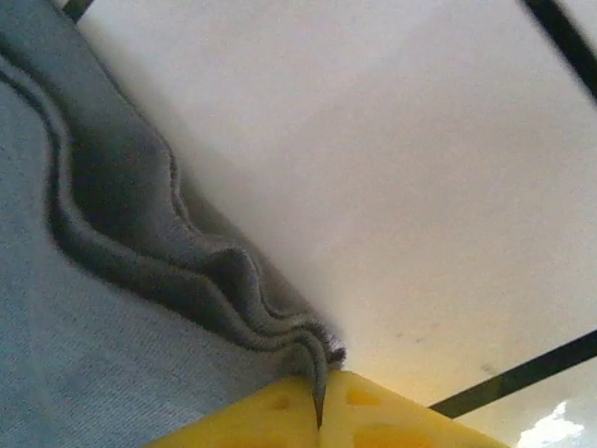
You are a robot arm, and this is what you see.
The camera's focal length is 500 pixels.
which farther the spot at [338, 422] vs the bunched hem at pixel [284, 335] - The bunched hem at pixel [284, 335]
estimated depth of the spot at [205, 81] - 9 cm
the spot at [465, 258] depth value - 8 cm
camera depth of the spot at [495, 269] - 8 cm
